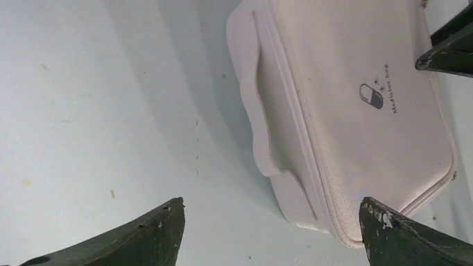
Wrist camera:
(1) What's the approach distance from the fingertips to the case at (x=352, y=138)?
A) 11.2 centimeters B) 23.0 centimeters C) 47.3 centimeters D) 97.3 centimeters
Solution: A)
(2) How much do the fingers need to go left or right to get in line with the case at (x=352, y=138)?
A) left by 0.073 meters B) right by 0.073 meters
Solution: B)
